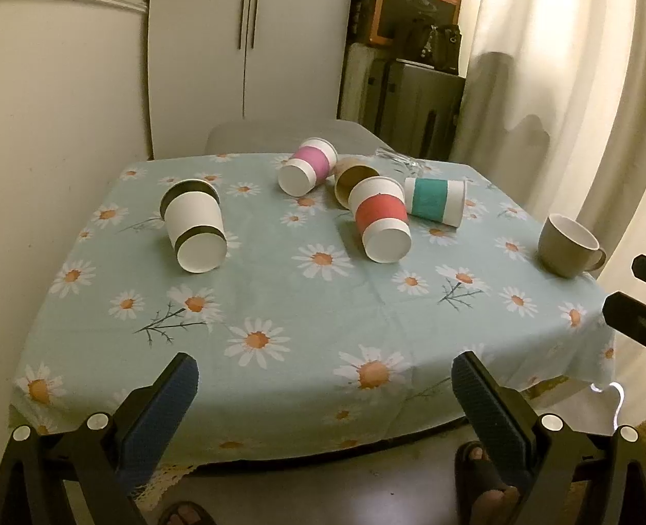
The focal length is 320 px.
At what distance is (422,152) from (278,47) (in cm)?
87.5

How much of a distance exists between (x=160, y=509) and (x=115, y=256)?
465mm

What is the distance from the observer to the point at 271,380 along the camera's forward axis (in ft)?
0.773

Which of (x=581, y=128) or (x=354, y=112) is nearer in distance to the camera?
(x=581, y=128)

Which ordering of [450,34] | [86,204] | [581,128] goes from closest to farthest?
[581,128]
[86,204]
[450,34]

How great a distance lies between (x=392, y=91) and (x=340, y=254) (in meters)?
1.063

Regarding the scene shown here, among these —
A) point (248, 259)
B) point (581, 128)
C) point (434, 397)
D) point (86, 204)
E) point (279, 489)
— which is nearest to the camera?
point (434, 397)

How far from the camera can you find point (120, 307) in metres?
0.270

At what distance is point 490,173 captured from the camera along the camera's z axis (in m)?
1.083

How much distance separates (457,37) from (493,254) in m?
1.203

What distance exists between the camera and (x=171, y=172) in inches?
20.42

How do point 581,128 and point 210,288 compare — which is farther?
point 581,128

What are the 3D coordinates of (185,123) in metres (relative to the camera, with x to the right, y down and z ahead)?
(-0.712, -0.718, 1.424)

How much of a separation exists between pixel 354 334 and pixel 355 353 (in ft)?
0.071

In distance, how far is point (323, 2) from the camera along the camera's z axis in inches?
46.57

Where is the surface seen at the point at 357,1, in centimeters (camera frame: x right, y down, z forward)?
(16.7, -129.9, 118.3)

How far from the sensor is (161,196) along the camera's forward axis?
44.8 centimetres

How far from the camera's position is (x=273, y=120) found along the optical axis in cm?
96.2

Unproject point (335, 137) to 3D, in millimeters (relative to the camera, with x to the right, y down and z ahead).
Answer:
(35, -363, 875)

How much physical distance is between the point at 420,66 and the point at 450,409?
1.221 metres

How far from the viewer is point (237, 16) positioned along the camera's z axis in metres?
1.143

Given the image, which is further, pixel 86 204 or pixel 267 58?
pixel 267 58

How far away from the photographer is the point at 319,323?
28.8 centimetres
